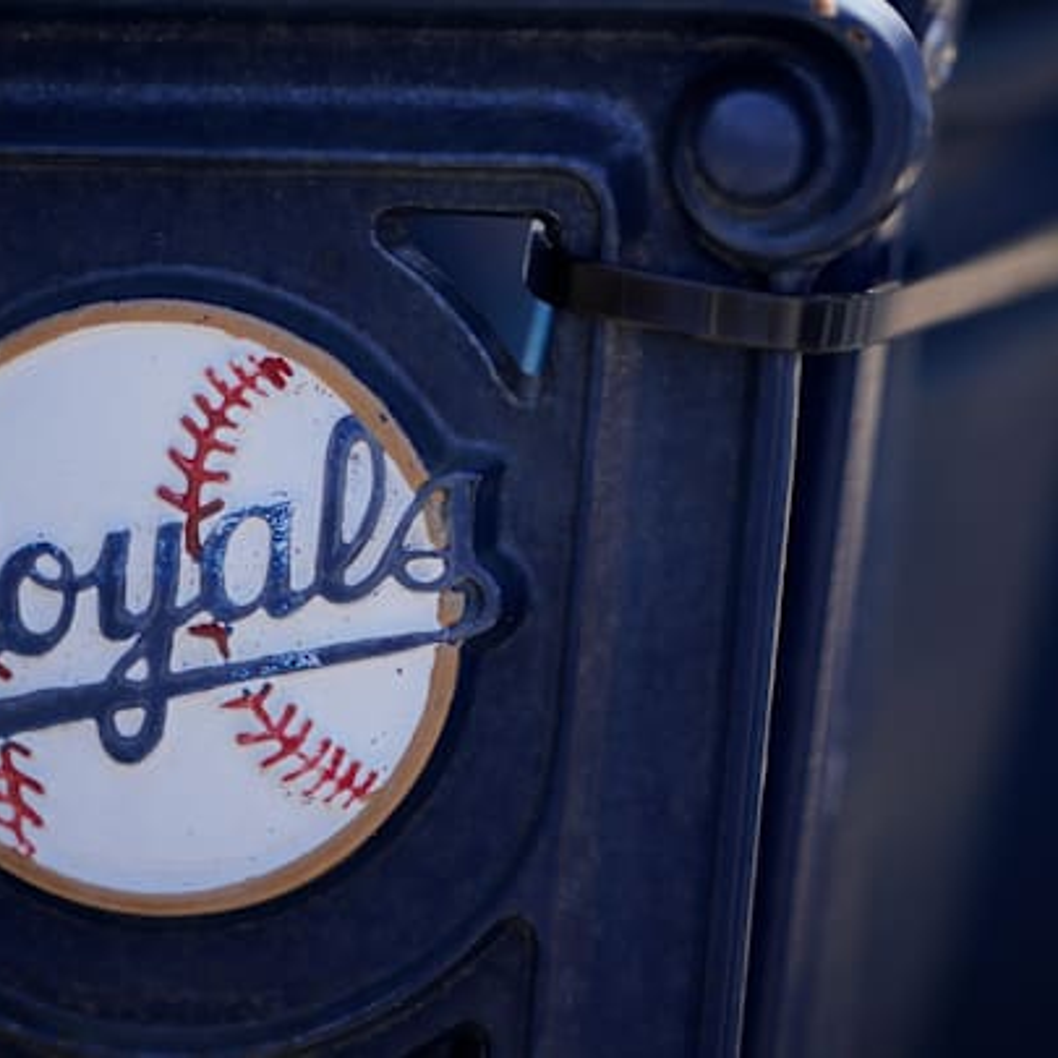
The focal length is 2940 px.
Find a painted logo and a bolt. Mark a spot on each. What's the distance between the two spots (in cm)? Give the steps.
Painted logo: pixel (158, 604), depth ≈ 59.2 cm
Bolt: pixel (751, 144), depth ≈ 57.8 cm
Difference in the image plane ≈ 15.0 cm
Depth difference = 59.2 − 57.8 = 1.4 cm
Total distance = √(difference in the image plane² + depth difference²) = √(15.0² + 1.4²) = 15.1 cm
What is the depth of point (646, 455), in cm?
60.3
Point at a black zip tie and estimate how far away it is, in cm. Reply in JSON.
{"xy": [892, 301], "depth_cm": 61.1}
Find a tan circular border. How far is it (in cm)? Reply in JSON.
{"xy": [440, 659], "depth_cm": 60.0}
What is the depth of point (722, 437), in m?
0.605
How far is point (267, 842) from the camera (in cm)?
60.9
